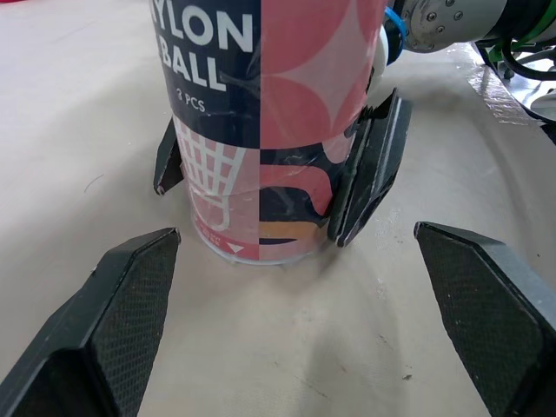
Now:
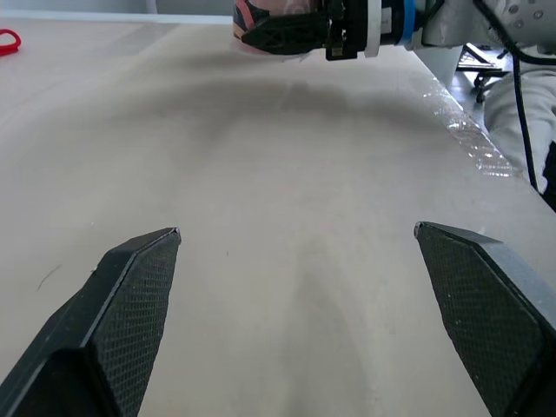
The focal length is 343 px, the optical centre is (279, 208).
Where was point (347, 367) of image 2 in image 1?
[356, 263]
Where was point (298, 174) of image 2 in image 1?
hidden
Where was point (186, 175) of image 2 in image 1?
hidden
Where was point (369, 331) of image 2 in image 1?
[378, 238]
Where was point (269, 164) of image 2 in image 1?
hidden
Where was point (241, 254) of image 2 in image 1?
hidden
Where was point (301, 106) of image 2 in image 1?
hidden
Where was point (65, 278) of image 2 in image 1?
[107, 185]
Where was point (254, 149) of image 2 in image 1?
hidden
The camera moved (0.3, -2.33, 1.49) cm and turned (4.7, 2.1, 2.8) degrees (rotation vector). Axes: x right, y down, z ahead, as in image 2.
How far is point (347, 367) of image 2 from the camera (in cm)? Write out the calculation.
Same point in image 1: (356, 263)
Lens distortion: small
Without the rotation = (356, 263) rotated by (-4.7, -2.1, -2.8) degrees = (347, 288)
Shift in y = 288 − 367 = -79 px
Pixels from centre = 288 − 208 = 80 px
Depth = (focal length × move down − pixels from centre × move ahead) / shift = (343 × (-2.33) − 80 × 1.49) / (-79) = (-799.19 − 119.2) / (-79) = -918.39 / (-79) = 11.6 cm
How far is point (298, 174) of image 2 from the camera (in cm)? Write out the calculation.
Same point in image 1: hidden, so can't triangulate
Estimated depth ≈ 20.8 cm
